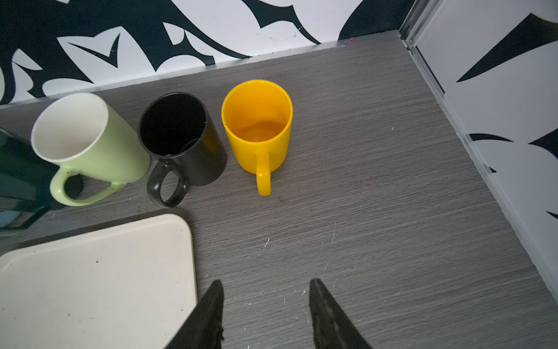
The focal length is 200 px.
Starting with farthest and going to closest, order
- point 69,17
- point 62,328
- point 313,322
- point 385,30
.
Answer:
1. point 385,30
2. point 69,17
3. point 62,328
4. point 313,322

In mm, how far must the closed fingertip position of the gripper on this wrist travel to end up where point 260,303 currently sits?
179

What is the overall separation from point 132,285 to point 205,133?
8.20 inches

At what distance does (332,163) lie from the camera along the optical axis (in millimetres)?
305

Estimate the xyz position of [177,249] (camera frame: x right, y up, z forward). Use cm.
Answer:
(-12.0, -9.2, 26.5)

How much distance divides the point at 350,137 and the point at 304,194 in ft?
0.398

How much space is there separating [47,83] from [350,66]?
57.7 centimetres

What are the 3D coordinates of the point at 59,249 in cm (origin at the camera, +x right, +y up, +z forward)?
(-28.6, -9.4, 26.9)

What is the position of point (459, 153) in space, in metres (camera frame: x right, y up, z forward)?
(0.300, 0.033, 0.303)

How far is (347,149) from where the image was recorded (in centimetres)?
31.1

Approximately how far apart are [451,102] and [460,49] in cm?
8.4

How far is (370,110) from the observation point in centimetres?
33.5

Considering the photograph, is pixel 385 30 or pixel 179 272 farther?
pixel 385 30

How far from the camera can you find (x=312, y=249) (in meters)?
0.263

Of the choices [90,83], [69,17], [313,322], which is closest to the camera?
[313,322]

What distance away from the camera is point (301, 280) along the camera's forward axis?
252 millimetres

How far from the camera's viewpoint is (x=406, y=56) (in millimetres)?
373

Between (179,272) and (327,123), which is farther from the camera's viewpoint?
(327,123)

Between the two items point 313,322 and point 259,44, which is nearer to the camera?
point 313,322

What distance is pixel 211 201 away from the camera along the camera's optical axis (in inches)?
11.37

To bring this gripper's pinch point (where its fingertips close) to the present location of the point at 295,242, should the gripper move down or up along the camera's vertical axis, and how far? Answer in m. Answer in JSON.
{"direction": "down", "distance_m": 0.034}

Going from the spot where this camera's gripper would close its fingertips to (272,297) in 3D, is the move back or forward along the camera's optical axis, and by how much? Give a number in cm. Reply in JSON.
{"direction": "forward", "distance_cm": 15.2}

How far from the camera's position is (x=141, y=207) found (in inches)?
11.39

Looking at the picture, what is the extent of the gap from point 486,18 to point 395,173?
273mm

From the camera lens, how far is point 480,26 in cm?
31.5

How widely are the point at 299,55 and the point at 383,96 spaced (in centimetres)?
17.3

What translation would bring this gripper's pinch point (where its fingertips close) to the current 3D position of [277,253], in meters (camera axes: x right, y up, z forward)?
(0.016, -0.047, 0.169)
